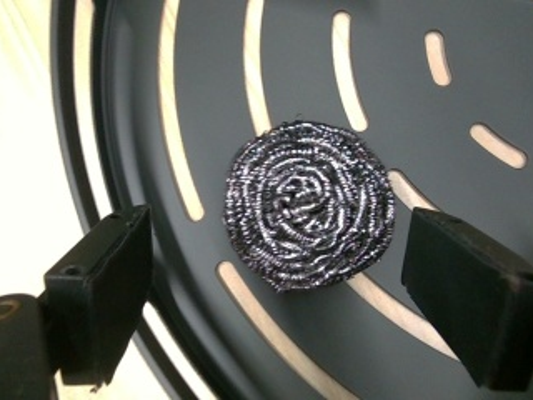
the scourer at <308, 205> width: 0.056 m.
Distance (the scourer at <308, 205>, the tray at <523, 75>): 0.121 m.
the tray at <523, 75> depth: 0.155 m.
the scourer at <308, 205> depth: 0.117 m.
